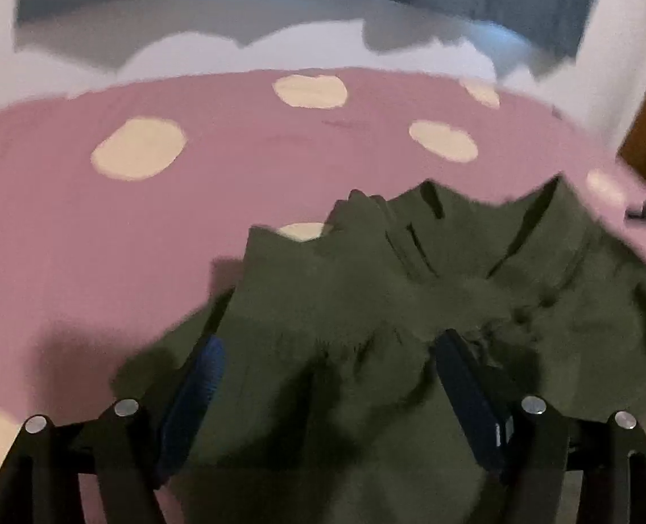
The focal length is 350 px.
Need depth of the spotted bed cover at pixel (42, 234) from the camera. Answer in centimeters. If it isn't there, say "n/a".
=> 21.9 centimetres
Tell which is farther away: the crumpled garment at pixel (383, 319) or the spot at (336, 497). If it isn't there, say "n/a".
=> the crumpled garment at pixel (383, 319)
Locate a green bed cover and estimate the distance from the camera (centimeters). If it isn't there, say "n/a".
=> n/a
